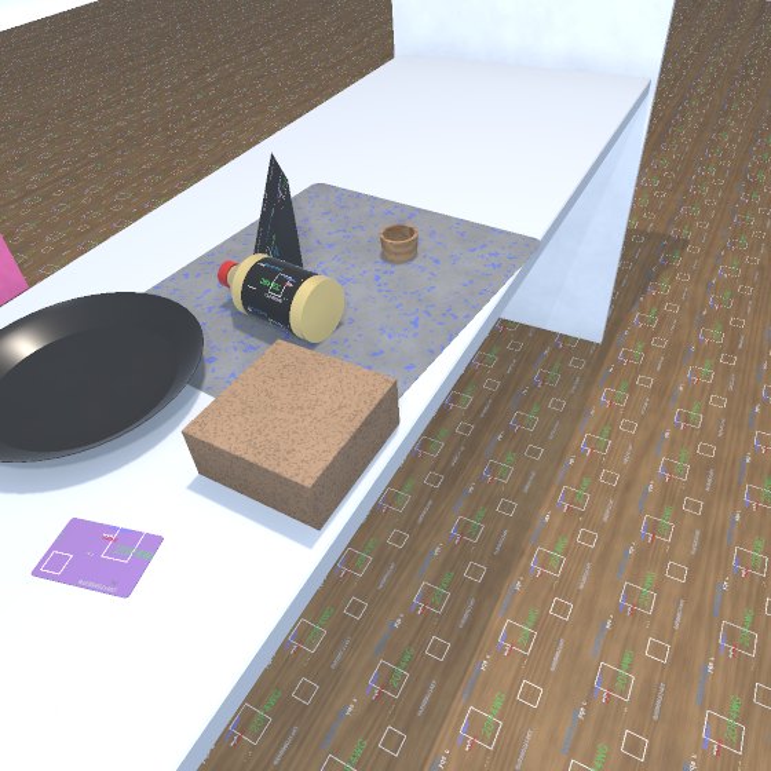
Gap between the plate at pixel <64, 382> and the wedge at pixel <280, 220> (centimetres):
10.6
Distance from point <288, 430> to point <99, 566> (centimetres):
17.5
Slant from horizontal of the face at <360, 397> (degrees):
0
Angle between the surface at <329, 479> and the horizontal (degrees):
90
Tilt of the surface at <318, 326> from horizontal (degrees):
90
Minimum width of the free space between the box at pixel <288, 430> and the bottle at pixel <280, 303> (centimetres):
4.3
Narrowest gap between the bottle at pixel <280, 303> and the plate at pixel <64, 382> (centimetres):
4.3
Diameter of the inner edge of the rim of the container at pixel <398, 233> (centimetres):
3.9
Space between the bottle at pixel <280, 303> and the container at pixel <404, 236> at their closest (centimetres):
11.9
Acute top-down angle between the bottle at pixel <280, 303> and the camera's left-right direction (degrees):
36
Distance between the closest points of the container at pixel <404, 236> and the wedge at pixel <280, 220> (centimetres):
9.9
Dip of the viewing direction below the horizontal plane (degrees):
43
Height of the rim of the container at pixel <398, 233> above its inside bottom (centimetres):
2.4
